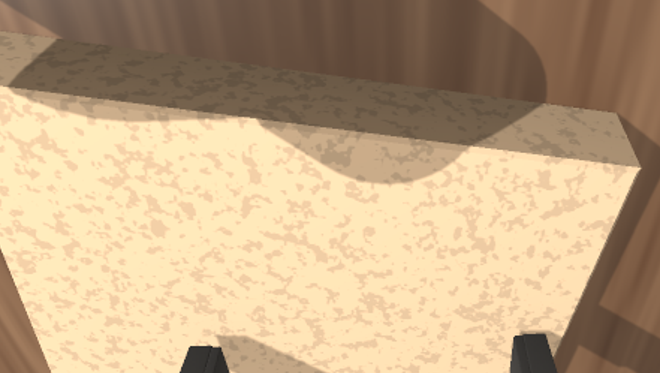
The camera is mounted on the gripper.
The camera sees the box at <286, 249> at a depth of 12.4 cm.
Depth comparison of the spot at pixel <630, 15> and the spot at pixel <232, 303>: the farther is the spot at pixel <232, 303>.
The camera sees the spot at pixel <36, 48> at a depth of 12.2 cm.
